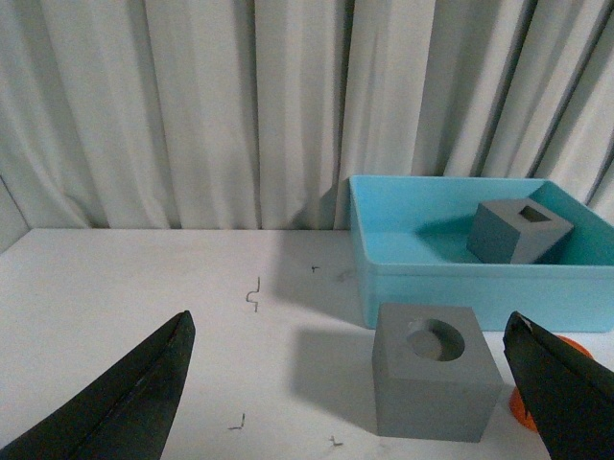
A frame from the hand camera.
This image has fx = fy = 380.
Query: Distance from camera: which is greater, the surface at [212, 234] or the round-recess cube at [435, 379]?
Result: The surface at [212, 234].
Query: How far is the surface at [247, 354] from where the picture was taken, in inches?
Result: 16.6 in.
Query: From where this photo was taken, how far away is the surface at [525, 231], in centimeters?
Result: 49.0 cm.
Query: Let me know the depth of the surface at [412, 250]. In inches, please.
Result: 23.5 in.
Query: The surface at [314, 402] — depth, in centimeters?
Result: 37.1 cm.
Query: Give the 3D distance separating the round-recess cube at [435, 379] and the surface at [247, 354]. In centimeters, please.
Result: 20.8 cm.
